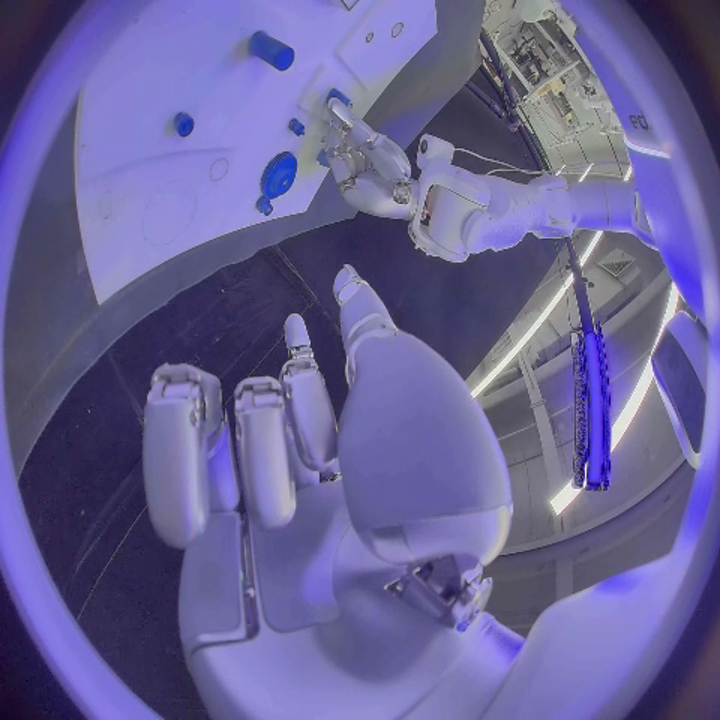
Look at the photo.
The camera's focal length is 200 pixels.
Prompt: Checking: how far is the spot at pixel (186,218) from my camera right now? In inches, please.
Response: around 6.0 inches

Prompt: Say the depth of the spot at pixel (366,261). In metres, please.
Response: around 0.988 metres

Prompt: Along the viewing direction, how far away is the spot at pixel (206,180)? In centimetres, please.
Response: around 14.4 centimetres

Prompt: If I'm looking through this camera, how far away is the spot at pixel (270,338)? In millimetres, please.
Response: around 782 millimetres

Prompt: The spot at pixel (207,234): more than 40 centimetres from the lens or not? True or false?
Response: false

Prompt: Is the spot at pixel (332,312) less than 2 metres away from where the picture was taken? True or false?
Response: true

